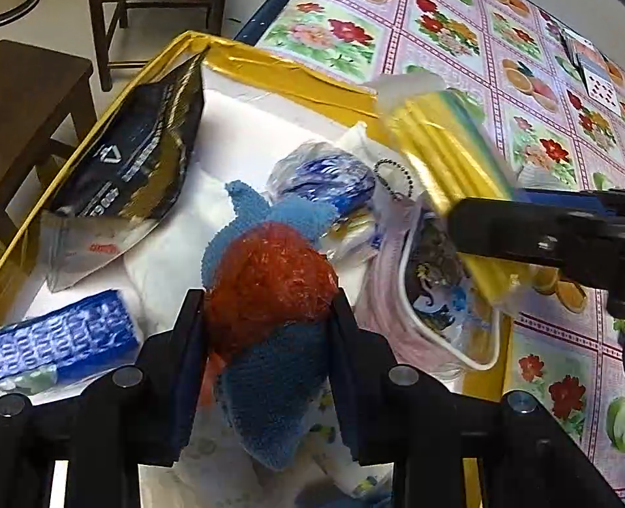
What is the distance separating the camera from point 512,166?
1.086ft

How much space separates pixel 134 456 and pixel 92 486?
1.5 centimetres

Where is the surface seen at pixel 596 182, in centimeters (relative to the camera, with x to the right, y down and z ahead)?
(33.5, -6.8, 38.0)

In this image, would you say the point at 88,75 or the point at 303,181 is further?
the point at 88,75

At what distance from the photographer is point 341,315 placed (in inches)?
4.22

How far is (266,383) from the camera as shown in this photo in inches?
4.23

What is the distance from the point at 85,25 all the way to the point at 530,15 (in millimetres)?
1473

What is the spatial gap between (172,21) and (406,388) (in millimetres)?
1540

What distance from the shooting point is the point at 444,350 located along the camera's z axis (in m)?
0.169

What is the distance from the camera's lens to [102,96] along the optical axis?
103.1cm

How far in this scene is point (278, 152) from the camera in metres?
0.228

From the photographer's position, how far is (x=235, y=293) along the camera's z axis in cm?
10.8

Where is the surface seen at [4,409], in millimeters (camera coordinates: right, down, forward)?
(-61, 35, 61)

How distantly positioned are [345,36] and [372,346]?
30.8 cm

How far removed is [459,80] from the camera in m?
0.361

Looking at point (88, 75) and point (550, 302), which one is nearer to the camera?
point (550, 302)
